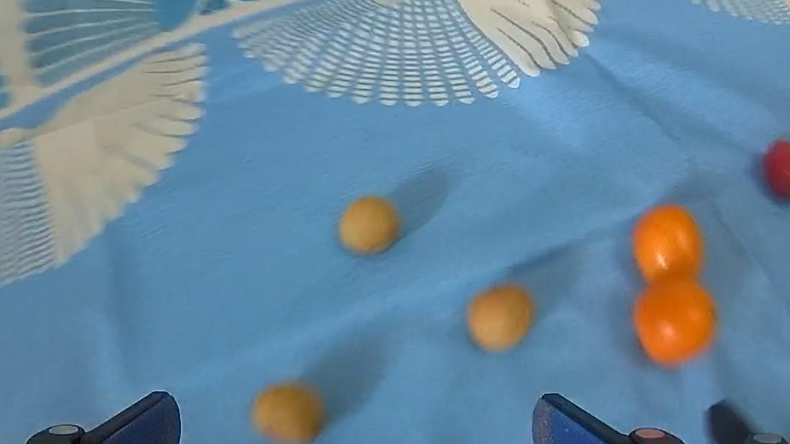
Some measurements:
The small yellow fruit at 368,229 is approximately 0.027 m in width.
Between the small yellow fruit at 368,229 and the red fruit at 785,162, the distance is 0.230 m.
